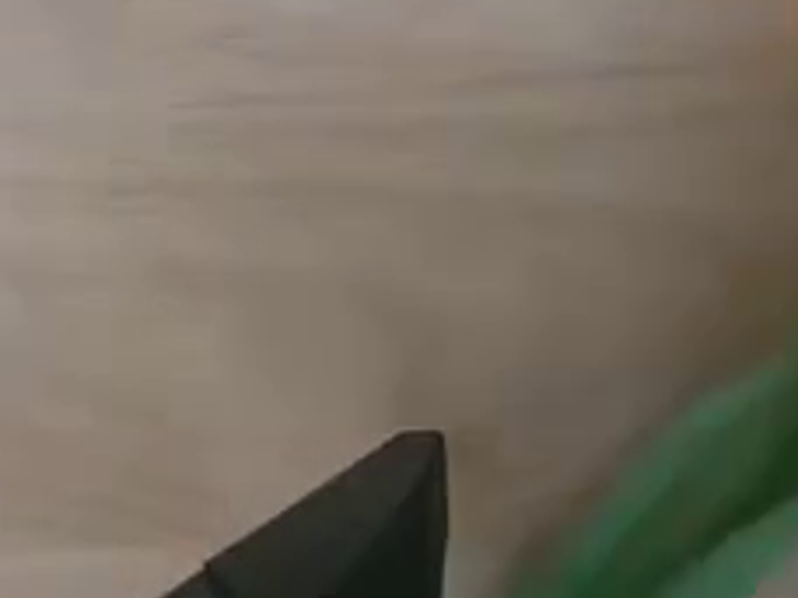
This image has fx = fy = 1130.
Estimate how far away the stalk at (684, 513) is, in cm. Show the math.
Physical size: about 1.5 cm
Edges: (633, 462), (755, 583)
Size in pixels = sqrt((755 - 633)^2 + (583 - 462)^2) = 172 px
Depth = focal length * physical size / size in pixels = 1130 * 1.5 / 172 = 9.9 cm
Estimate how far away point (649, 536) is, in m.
0.097
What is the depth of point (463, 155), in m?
0.091
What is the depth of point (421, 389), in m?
0.097
